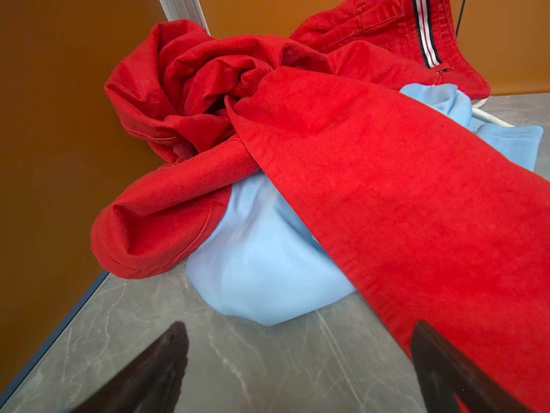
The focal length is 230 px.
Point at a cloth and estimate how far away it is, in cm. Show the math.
Pixel: (516, 141)
Endpoints: (406, 85), (537, 150)
Size in the image = √((537 − 406)² + (150 − 85)²) = 146 px
True size ≈ 14.7 cm
Distance = focal length × true size / size in the image = 230 × 14.7 / 146 = 23.2 cm
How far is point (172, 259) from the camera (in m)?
0.203
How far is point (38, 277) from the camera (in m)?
0.233
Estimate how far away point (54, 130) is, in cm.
24.4
